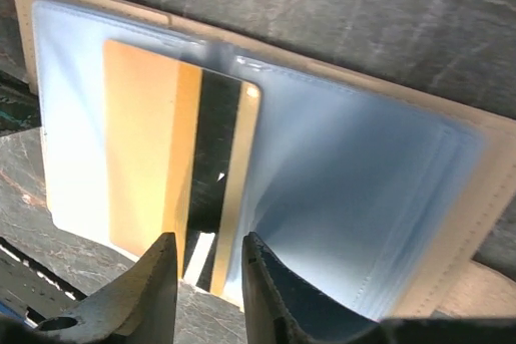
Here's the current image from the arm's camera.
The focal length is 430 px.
Question: Do you know how far the fingertips are from the orange-gold card at pixel <147, 140>? Reply in plain English.
Answer: Distance from the fingertips to the orange-gold card at pixel <147, 140>: 4.0 cm.

